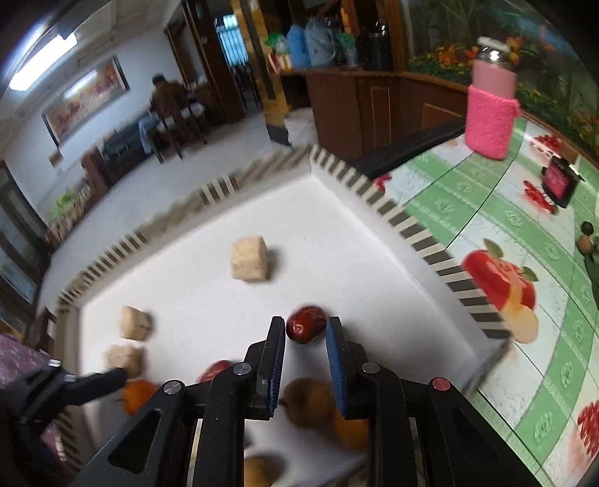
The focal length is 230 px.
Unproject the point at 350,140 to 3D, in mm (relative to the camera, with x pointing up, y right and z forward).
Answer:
(797, 308, 1287)

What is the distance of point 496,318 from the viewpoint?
0.305ft

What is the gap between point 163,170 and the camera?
97.45 inches

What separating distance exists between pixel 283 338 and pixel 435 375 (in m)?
0.092

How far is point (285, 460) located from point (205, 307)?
0.117m

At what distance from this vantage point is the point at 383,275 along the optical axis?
0.497 ft

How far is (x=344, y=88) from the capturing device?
3.263 ft

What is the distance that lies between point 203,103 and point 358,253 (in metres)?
3.889

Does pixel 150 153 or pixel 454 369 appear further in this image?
pixel 150 153

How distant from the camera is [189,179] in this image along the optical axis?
2037 mm

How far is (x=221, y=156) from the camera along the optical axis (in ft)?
7.152

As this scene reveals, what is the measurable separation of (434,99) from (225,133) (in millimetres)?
2741

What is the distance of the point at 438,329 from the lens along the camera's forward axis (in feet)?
0.405

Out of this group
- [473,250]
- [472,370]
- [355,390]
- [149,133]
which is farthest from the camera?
[149,133]

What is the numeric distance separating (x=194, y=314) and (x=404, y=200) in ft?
0.691

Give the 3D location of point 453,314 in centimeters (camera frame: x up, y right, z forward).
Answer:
(-3.1, 9.7, 12.2)

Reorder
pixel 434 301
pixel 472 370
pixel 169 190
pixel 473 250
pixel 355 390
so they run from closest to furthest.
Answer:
pixel 355 390
pixel 472 370
pixel 434 301
pixel 473 250
pixel 169 190

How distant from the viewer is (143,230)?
16.6 cm

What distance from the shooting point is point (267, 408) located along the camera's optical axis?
0.215 ft

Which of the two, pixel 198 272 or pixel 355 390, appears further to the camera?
pixel 198 272

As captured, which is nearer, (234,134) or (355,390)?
(355,390)

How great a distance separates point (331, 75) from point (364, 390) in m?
1.455

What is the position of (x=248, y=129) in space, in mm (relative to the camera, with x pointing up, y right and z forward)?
(1765, -680, 2545)
